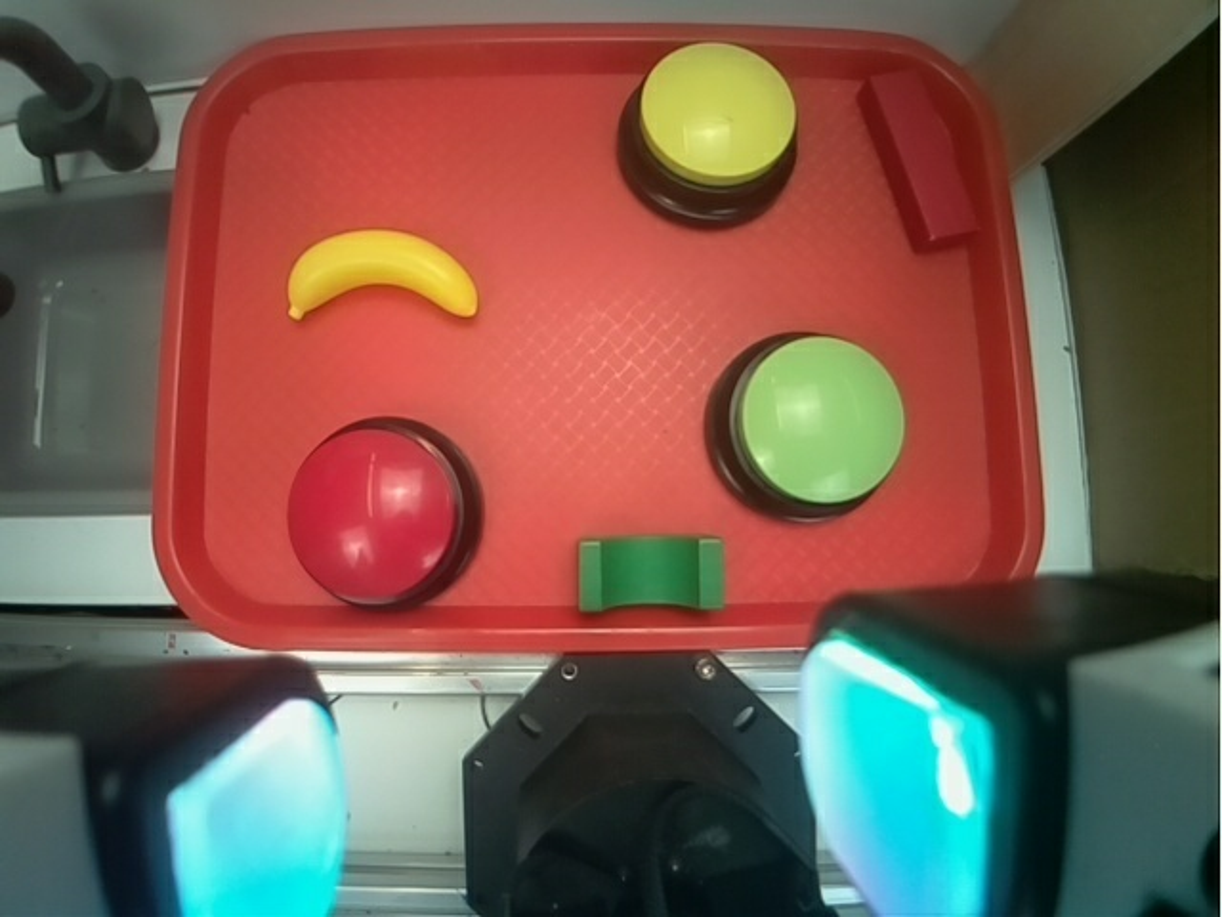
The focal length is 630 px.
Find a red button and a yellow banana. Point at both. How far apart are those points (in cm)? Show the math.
Red button: pixel (373, 511), depth ≈ 25.2 cm
Yellow banana: pixel (380, 274), depth ≈ 28.3 cm
Offset across the image ≈ 10.5 cm
Depth offset = 28.3 - 25.2 = 3.1 cm
Total distance = √(offset across the image² + depth offset²) = √(10.5² + 3.1²) = 10.9 cm
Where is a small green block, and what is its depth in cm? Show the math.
Location: (650, 575)
Opposite edges: (578, 574), (724, 572)
Span in pixels = √((724 - 578)² + (574 - 572)²) = 146 px
Physical span ≈ 6.2 cm
Depth = focal length × physical span / span in pixels = 630 × 6.2 / 146 = 26.8 cm
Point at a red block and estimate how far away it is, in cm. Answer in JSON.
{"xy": [915, 159], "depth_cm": 29.7}
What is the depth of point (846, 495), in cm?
25.8
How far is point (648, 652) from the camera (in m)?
0.272
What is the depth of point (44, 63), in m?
0.244
